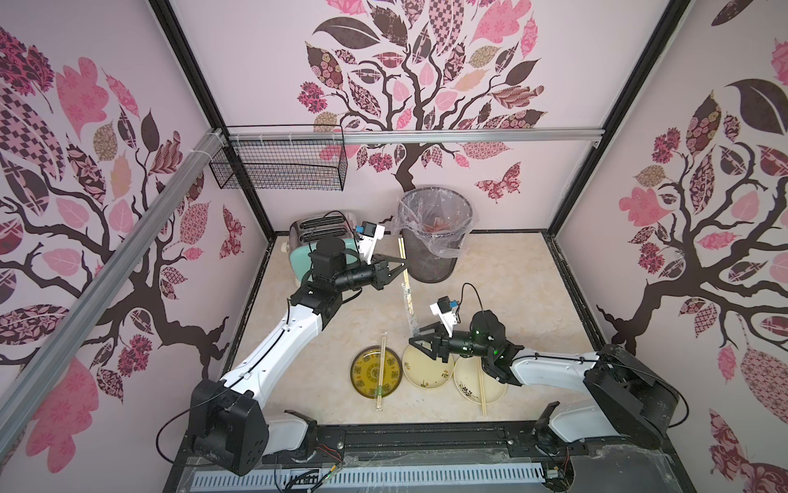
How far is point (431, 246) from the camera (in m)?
0.889
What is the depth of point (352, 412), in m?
0.811
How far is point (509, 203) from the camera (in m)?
1.193
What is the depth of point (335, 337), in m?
0.944
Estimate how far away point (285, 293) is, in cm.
104.7
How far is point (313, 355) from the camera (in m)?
0.930
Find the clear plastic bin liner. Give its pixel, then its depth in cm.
(441, 217), 107.0 cm
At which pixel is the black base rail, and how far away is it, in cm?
(413, 440), 76.6 cm
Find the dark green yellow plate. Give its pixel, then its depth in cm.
(365, 366), 88.3 cm
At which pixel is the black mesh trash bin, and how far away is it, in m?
(434, 222), 1.094 m
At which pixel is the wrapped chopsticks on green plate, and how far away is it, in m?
(383, 353), 0.884 m
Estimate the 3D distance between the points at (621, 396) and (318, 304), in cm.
51.3
